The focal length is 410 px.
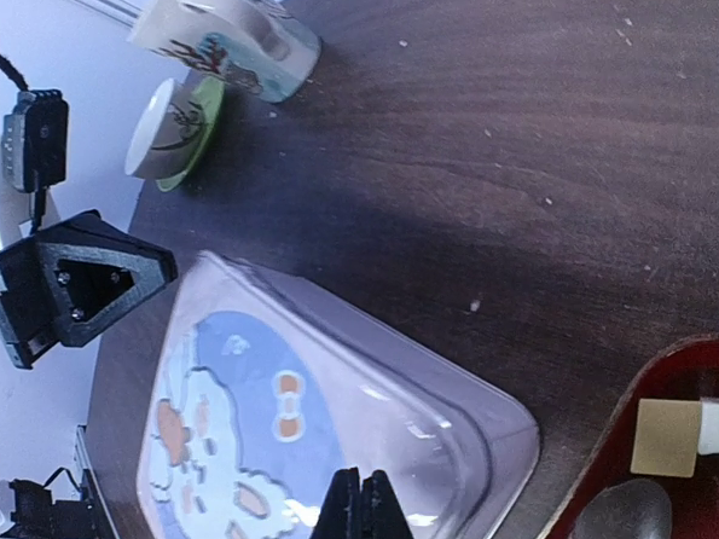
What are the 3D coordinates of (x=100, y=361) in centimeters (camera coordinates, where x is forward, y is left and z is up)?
(54.6, 40.6, -14.6)

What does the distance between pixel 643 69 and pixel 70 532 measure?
73.9 cm

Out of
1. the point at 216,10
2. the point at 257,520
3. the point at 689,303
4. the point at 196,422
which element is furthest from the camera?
the point at 216,10

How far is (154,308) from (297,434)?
1.152 feet

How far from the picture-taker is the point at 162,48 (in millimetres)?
248

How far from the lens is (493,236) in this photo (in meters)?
0.169

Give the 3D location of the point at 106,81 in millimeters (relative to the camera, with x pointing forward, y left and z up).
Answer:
(547, 422, 314)

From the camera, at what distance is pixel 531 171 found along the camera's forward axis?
0.163 meters

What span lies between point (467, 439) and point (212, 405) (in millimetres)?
113

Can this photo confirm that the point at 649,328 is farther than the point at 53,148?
No

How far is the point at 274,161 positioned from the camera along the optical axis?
12.04 inches

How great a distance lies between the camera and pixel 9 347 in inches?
6.40

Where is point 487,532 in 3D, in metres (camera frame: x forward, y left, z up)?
(0.128, -0.048, -0.099)

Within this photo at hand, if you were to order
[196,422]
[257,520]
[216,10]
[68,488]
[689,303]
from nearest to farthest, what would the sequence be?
1. [689,303]
2. [257,520]
3. [196,422]
4. [216,10]
5. [68,488]

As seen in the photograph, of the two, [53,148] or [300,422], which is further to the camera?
[53,148]

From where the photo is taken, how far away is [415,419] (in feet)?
0.342

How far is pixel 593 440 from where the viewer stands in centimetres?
12.0

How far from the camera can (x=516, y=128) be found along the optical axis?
17.2 centimetres

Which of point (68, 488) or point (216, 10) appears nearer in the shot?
point (216, 10)

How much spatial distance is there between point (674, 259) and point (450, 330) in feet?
0.318

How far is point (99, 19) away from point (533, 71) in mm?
705

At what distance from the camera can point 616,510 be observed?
0.092 metres

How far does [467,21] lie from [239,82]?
18.3cm
